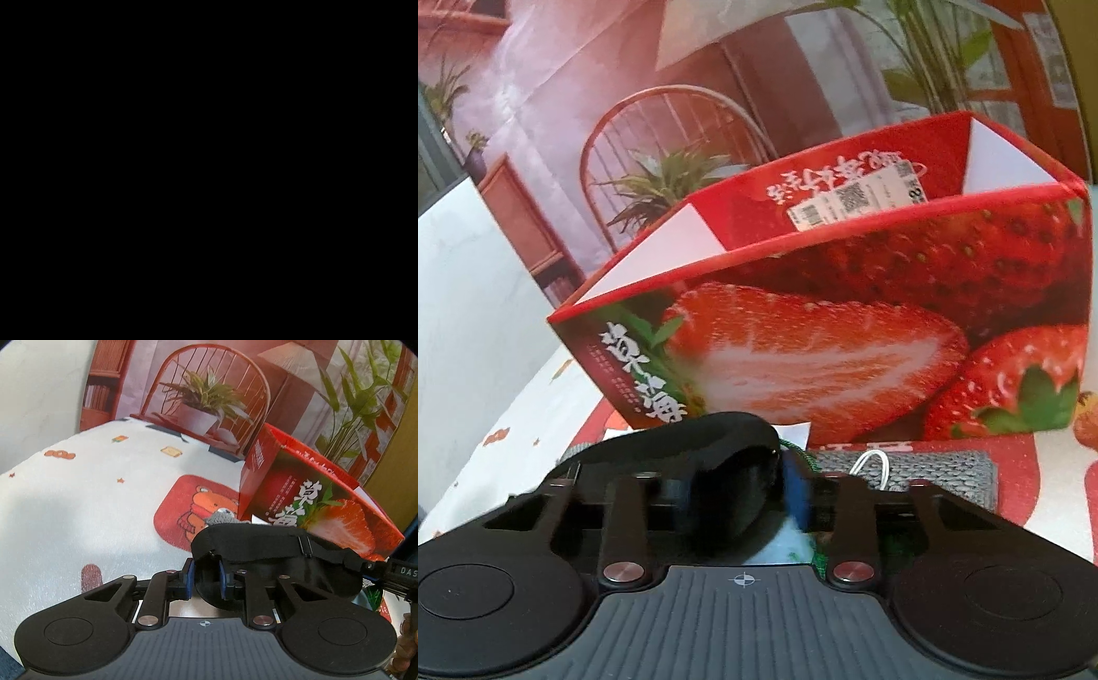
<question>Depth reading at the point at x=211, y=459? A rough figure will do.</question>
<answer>434 millimeters</answer>
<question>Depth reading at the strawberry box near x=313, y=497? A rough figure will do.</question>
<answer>215 millimeters</answer>
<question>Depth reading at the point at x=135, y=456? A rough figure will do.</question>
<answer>319 millimeters</answer>
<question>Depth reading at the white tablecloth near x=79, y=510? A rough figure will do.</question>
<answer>184 millimeters</answer>
